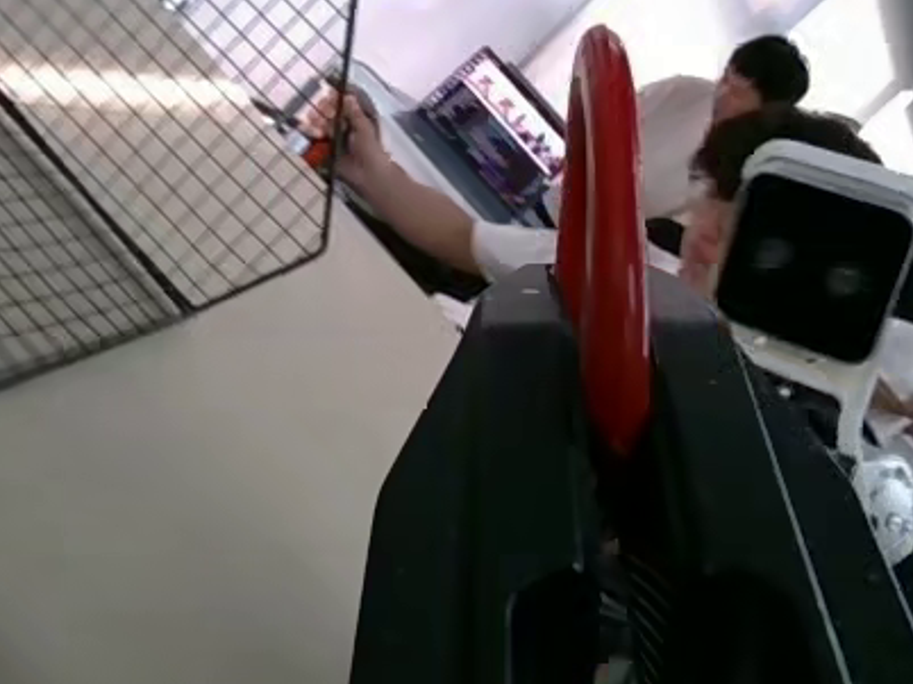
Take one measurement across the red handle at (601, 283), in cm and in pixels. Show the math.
True size ≈ 3.4 cm
Edge pixels: (590, 31), (609, 444)
Size in the image = √((609 - 590)² + (444 - 31)²) = 413 px
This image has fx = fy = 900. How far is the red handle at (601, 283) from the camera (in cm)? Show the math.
Distance = focal length × true size / size in the image = 900 × 3.4 / 413 = 7.4 cm
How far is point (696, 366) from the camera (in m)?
0.069
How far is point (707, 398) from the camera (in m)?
0.067
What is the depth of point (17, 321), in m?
0.299
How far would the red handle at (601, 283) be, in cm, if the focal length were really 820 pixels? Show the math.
Distance = focal length × true size / size in the image = 820 × 3.4 / 413 = 6.8 cm
